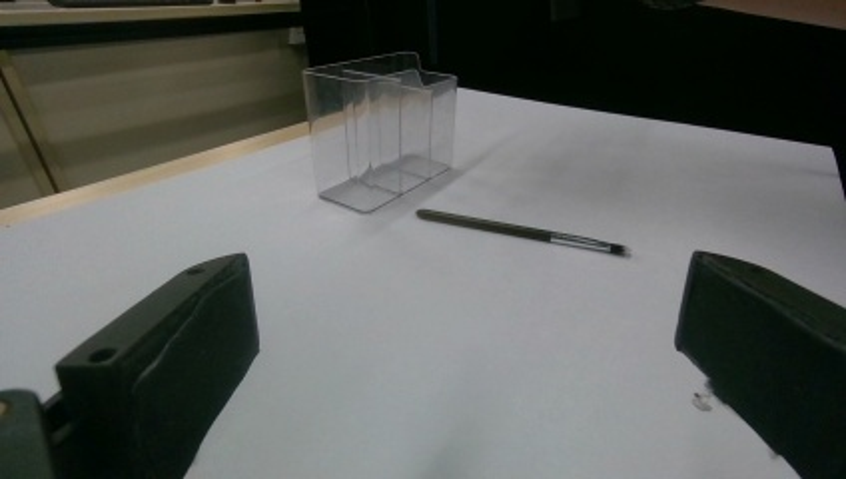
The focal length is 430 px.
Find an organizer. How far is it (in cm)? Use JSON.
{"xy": [380, 104], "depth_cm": 30.5}
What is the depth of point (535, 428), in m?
0.18
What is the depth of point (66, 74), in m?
1.15
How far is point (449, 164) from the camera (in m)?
0.41
